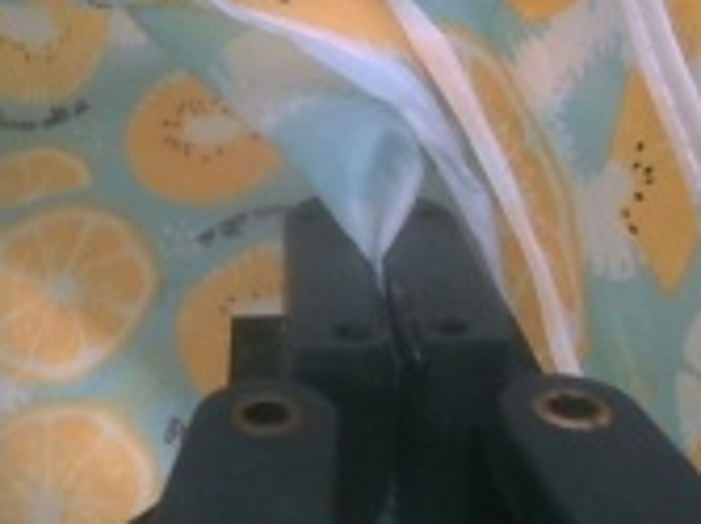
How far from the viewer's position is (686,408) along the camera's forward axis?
19.8cm

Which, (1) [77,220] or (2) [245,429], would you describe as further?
(1) [77,220]

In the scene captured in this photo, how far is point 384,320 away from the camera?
3.47 inches

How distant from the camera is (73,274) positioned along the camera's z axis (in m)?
0.23

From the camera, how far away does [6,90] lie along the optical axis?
237mm

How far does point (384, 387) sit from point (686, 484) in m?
0.03

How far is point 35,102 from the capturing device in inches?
9.41

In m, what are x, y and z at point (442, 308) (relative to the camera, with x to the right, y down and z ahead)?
(0.009, 0.004, 0.088)

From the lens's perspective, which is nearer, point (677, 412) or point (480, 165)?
point (480, 165)

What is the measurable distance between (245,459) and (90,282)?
0.554 ft

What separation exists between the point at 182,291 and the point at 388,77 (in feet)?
0.35

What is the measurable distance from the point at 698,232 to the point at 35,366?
6.08 inches

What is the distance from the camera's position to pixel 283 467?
0.07 metres

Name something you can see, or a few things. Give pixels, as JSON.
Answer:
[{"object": "bag", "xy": [690, 90]}]

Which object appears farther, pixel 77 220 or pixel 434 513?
pixel 77 220

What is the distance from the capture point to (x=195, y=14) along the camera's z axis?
0.15 meters

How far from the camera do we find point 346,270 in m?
0.10

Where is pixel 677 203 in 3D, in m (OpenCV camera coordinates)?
(0.071, -0.013, 0.204)
